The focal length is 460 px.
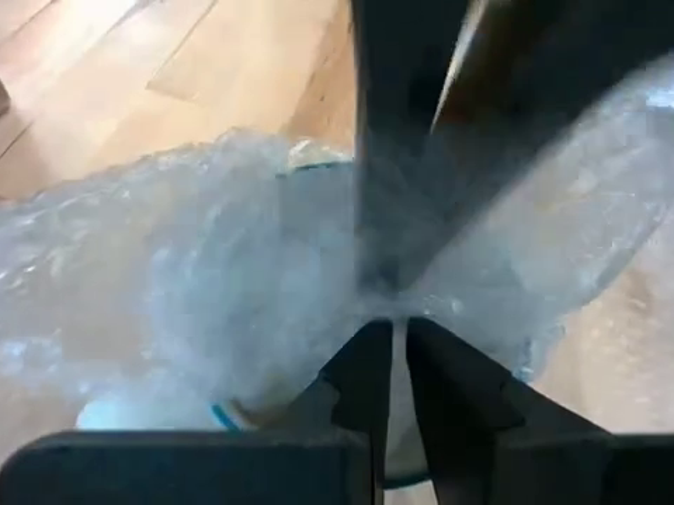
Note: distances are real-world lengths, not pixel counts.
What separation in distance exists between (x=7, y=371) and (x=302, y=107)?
0.22 metres

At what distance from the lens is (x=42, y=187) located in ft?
0.80

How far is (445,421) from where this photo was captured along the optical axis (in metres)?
0.07

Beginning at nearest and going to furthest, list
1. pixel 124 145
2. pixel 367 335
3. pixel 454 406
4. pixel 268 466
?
pixel 268 466, pixel 454 406, pixel 367 335, pixel 124 145

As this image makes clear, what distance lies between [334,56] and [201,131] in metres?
0.12

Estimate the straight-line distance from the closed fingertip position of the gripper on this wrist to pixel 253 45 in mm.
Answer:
292

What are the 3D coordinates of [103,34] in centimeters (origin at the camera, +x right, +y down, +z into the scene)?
(-15.9, -14.8, 31.5)

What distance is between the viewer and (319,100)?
313 mm

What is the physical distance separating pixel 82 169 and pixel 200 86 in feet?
0.31

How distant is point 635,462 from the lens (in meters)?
0.03

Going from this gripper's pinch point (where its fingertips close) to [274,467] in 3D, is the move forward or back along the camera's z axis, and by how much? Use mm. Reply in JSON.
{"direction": "back", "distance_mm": 74}

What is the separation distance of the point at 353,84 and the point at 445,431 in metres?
0.29

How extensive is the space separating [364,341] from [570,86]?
65mm

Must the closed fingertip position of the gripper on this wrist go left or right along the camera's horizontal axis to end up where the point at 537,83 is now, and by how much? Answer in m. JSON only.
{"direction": "right", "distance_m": 0.025}

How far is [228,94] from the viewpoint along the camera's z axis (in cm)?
30.2

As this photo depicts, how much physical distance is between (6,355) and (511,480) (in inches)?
8.39

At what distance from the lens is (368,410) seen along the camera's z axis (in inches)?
2.49

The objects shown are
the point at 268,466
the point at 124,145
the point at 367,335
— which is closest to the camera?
the point at 268,466

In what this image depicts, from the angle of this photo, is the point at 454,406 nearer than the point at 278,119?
Yes

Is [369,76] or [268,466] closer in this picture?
[268,466]

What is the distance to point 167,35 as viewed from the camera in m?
0.33

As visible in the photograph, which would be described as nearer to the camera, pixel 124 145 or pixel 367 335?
pixel 367 335

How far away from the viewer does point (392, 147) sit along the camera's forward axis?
4.04 inches

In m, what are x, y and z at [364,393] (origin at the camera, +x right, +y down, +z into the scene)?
(0.004, 0.021, 0.068)

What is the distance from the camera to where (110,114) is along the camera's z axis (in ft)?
0.91

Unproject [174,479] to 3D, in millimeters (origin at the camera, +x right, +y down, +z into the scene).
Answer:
(-13, 18, 35)

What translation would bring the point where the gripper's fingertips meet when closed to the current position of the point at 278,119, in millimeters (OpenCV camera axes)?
(-53, -106, 188)
